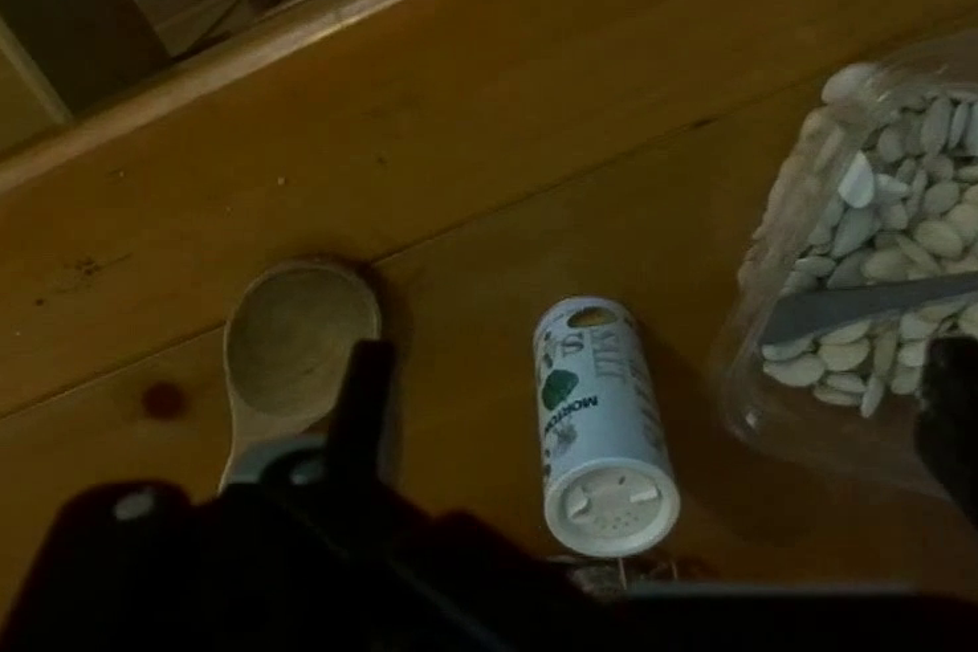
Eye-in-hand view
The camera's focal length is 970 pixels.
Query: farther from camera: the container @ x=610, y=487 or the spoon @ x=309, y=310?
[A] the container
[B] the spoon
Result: B
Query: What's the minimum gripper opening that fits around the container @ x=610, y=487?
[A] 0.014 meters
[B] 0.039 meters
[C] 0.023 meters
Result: B
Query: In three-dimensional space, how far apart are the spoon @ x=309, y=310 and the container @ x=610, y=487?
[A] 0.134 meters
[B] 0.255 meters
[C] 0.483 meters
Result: A
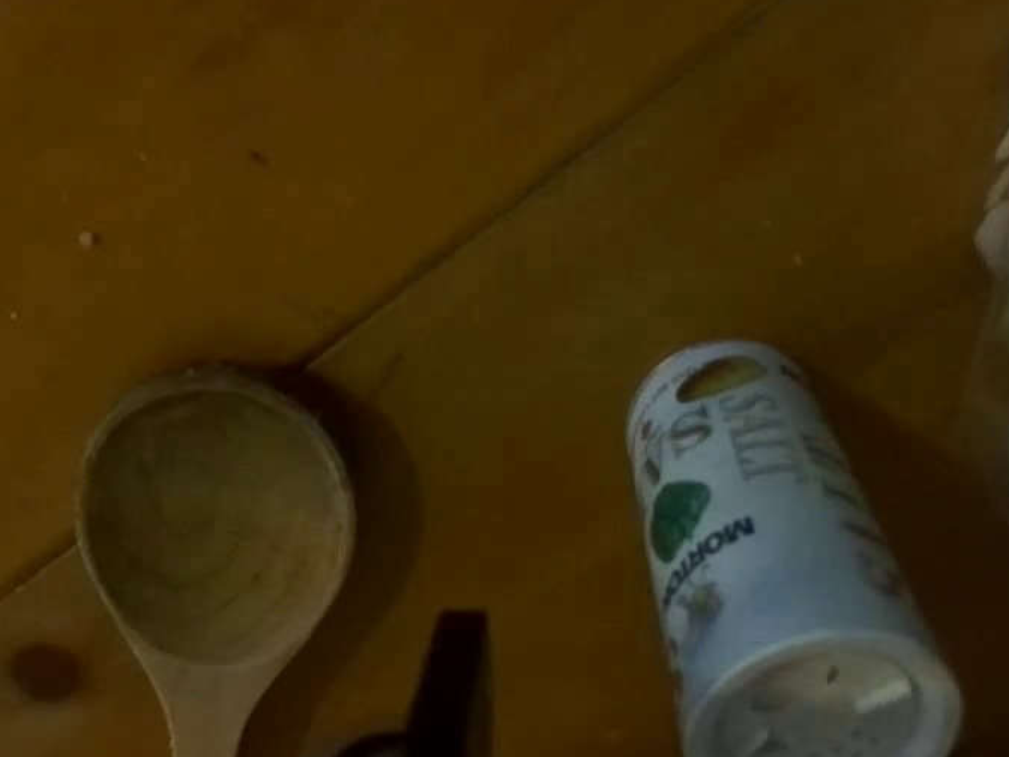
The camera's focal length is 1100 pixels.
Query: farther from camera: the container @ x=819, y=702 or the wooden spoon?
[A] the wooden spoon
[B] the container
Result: A
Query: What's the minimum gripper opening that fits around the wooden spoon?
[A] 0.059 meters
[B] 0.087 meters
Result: A
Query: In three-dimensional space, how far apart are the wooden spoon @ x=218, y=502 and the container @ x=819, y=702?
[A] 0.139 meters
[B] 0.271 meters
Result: A
